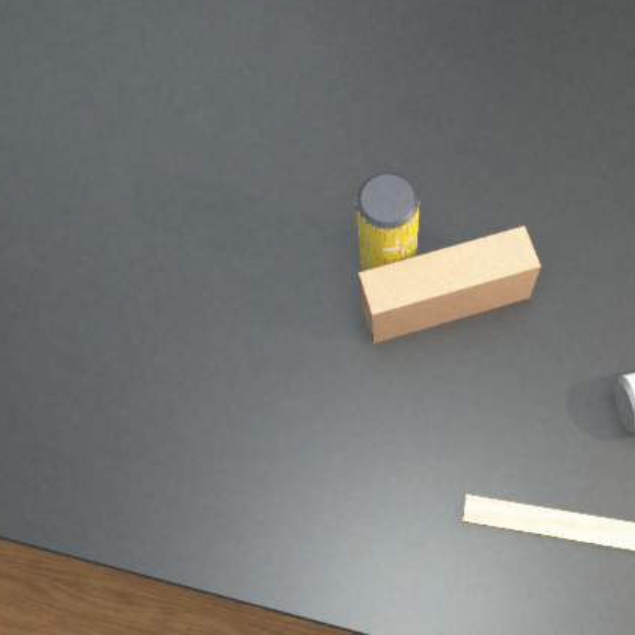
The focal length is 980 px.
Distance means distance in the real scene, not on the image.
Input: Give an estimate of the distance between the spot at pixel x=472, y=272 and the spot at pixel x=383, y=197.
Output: 11 centimeters
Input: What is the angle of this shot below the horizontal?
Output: 69°
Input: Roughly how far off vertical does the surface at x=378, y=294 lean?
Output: 90°
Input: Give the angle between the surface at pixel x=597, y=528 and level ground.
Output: 0°
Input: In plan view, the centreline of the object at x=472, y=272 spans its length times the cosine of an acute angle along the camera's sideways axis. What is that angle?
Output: 16°
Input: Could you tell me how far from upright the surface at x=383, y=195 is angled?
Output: 90°
